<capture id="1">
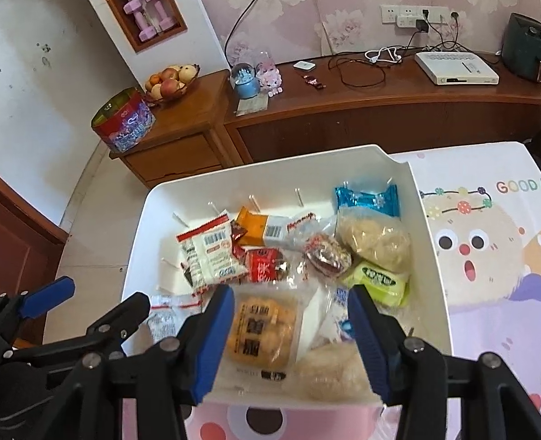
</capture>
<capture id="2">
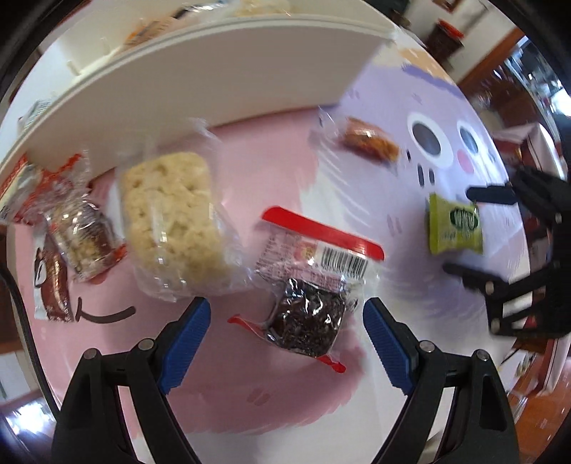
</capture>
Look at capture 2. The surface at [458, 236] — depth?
It's roughly 12.9 cm from the lens.
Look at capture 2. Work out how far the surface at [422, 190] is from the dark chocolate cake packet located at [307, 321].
It's about 13.9 cm.
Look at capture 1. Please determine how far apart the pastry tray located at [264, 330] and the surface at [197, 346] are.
Looks like 17.9 cm.
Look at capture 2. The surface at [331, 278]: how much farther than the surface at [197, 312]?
by 3.5 cm
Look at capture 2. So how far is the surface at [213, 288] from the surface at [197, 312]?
About 1.5 cm.
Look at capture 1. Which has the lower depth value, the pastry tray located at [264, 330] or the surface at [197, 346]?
The surface at [197, 346] is closer.
